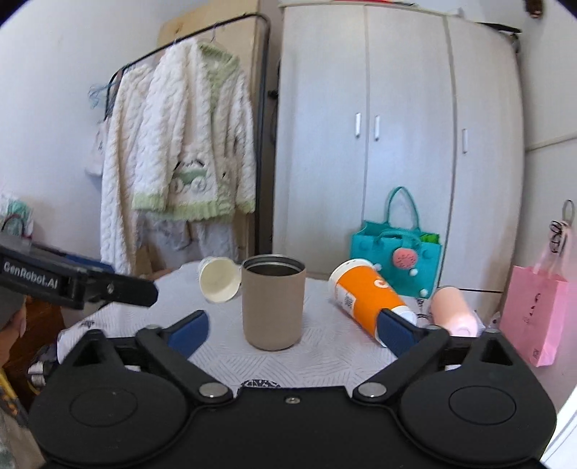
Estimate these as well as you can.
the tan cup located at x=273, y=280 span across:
7.0 cm
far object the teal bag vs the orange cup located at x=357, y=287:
the teal bag
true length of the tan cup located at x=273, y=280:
11.7 cm
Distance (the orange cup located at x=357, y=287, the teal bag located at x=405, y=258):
46.0 cm
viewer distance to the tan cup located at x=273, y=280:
27.7 cm
